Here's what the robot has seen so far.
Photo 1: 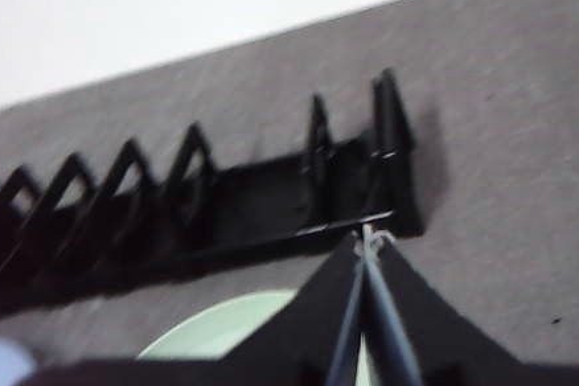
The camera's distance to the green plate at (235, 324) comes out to 394 millimetres.
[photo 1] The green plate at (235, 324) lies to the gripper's left.
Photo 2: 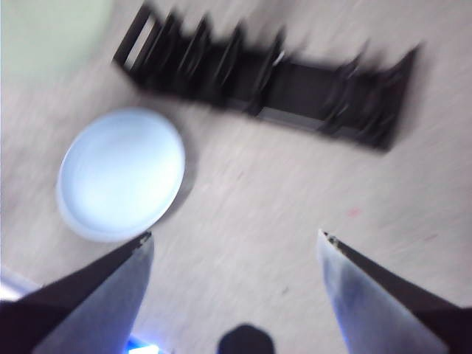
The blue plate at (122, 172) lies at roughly 511 millimetres from the camera.
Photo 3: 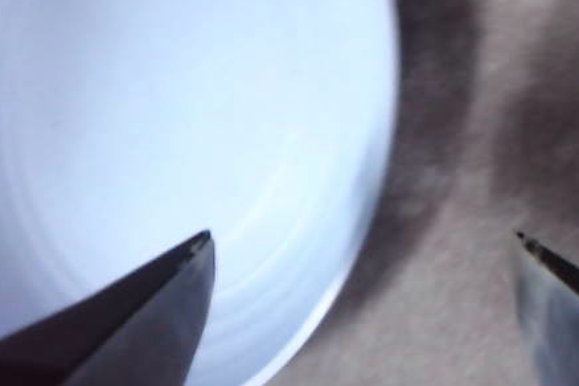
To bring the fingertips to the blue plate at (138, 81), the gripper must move 81 millimetres left, 14 millimetres up and 95 millimetres forward.
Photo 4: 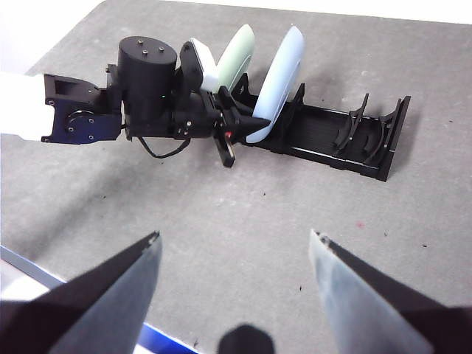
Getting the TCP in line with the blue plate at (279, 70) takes 53 millimetres right and 42 millimetres up.
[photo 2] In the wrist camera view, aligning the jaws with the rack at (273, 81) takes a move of 48 millimetres right and 24 millimetres up.
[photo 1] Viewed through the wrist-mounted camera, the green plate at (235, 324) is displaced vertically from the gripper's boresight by 189 millimetres down.
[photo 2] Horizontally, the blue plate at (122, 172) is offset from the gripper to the left.
